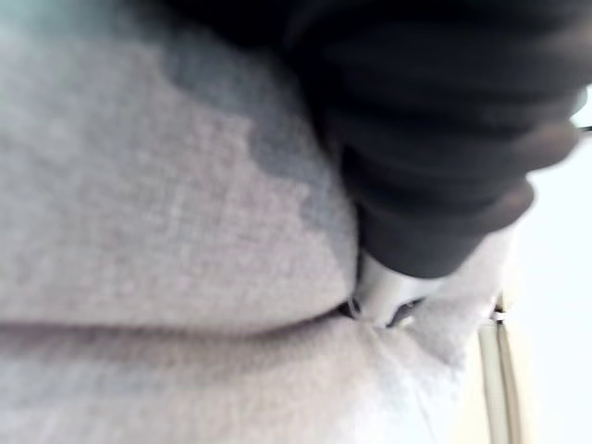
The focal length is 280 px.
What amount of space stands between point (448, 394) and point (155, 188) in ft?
0.382

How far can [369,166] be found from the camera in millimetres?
58

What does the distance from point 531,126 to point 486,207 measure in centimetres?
1.8

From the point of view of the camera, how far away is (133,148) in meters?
0.042

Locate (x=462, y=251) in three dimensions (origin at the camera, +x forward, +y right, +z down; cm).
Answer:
(6.8, 3.9, 0.5)

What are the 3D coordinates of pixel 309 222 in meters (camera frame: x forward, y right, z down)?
(0.061, 0.001, -0.002)

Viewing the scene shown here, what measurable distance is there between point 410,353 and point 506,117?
8.2 centimetres

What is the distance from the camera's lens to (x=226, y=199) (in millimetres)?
51

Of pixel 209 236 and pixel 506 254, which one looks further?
pixel 506 254

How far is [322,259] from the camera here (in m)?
0.062

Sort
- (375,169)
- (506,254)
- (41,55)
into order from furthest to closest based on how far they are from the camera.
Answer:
1. (506,254)
2. (375,169)
3. (41,55)

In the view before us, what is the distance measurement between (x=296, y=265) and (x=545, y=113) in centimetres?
5.1

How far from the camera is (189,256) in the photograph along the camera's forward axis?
0.050 metres

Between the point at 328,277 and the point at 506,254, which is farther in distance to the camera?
the point at 506,254

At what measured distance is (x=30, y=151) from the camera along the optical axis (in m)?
0.037

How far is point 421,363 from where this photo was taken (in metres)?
0.100

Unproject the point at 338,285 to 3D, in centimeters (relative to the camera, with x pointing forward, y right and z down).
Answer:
(7.4, 0.9, 1.4)

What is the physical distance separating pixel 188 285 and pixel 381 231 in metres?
0.045

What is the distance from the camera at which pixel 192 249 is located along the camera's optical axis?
50 millimetres

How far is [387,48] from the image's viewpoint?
4.1 cm

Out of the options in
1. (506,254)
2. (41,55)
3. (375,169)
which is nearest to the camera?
(41,55)

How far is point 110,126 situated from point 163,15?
1.8cm

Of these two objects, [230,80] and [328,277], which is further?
[328,277]
